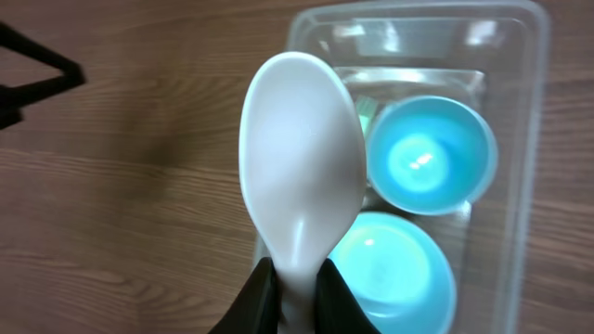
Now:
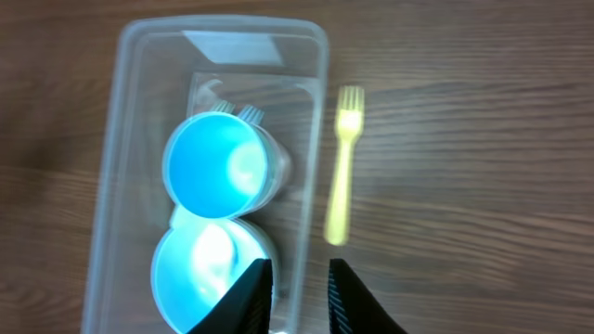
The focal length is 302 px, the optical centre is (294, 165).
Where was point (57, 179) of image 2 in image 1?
[177, 175]
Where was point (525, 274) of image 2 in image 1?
out of view
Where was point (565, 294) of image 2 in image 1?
out of view
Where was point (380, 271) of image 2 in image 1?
[559, 285]
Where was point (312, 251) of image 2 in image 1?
[469, 258]
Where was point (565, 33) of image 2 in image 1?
out of view
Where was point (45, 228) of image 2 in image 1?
[163, 224]
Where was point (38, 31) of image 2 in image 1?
[164, 33]
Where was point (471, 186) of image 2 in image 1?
out of view
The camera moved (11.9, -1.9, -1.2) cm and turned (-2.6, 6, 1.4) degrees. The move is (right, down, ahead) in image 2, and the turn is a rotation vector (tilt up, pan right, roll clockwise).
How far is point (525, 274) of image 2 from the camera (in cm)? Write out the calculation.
In image 1: out of view, so can't triangulate
Depth by eye ≈ 27.0 cm
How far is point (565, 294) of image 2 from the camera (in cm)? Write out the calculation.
In image 1: out of view, so can't triangulate
Depth by eye ≈ 26.3 cm
